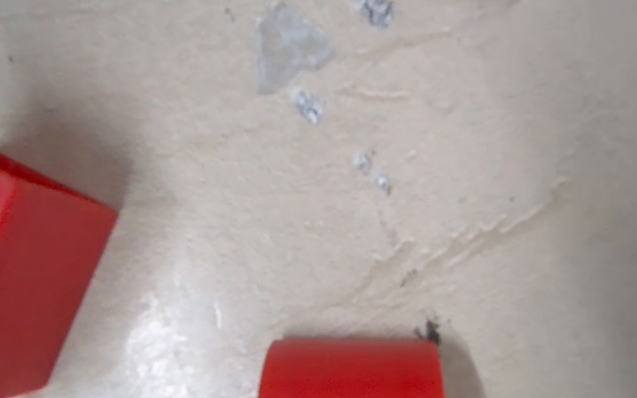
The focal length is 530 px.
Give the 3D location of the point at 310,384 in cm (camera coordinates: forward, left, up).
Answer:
(8.7, 0.1, -3.0)

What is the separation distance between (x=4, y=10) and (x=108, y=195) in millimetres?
45

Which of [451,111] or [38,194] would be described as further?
[451,111]

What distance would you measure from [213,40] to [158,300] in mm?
52

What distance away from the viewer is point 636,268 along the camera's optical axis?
0.098 meters

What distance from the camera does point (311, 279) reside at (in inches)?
4.17

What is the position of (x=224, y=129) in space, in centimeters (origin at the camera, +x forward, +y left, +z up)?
(11.3, 1.9, 1.3)

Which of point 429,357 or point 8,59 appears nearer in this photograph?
point 429,357

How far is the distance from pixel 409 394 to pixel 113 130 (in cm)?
7.9

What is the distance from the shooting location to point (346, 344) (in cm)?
9.6

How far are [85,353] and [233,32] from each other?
70mm

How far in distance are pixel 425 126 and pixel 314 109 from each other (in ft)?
0.075

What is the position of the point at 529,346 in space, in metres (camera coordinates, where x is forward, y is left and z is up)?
(0.099, -0.042, -0.027)

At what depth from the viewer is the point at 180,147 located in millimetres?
114

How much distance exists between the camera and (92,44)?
0.394 ft

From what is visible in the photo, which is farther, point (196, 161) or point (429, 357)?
point (196, 161)

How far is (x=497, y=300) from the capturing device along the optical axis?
3.97 inches

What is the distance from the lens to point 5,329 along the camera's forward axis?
0.091 meters

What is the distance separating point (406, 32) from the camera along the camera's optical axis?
0.367ft

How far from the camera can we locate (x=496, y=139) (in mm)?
106

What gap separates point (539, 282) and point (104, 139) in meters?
0.094
